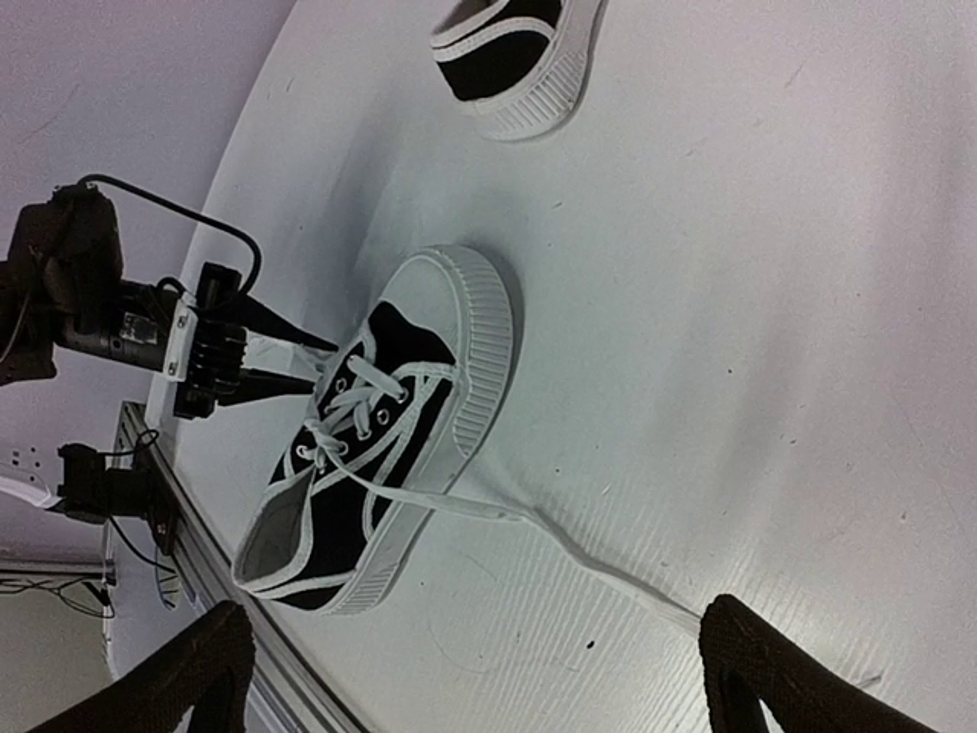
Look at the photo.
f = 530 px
[request] how far the shoe seen at column 513, row 57 from gripper fingers
Report lengths in cm.
[reply] 26.9 cm
